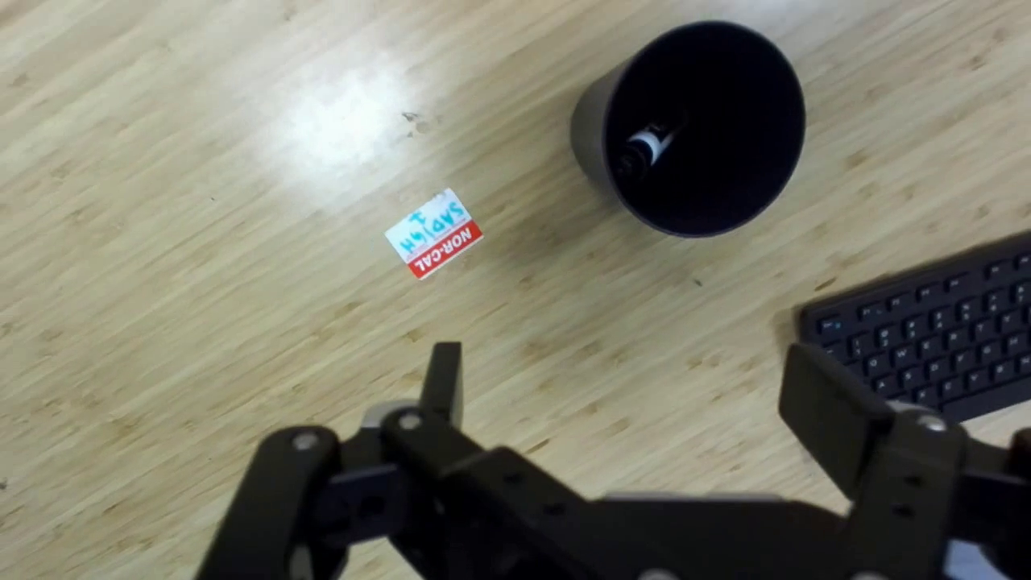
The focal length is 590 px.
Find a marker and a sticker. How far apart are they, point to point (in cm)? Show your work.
Marker: pixel (647, 147), depth: about 27.8 cm
Sticker: pixel (433, 233), depth: about 36.8 cm
Difference across the image: about 11.7 cm
Depth difference = 36.8 - 27.8 = 9.0 cm
Total distance = sqrt(difference across the image^2 + depth difference^2) = sqrt(11.7^2 + 9.0^2) = 14.8 cm
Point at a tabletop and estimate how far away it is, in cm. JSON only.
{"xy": [201, 339], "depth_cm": 37.1}
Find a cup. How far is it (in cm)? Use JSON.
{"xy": [729, 149], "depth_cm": 29.7}
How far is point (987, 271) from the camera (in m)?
0.41
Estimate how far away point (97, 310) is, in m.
0.36
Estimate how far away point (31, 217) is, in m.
0.34
